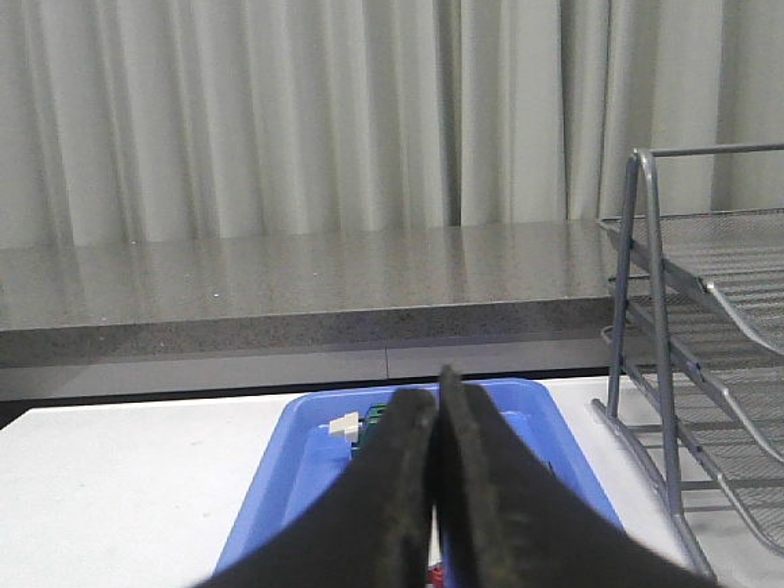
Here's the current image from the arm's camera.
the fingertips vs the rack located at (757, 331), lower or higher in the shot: Lower.
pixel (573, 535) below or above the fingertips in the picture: Below.
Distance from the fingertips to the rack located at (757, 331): 12.7in.
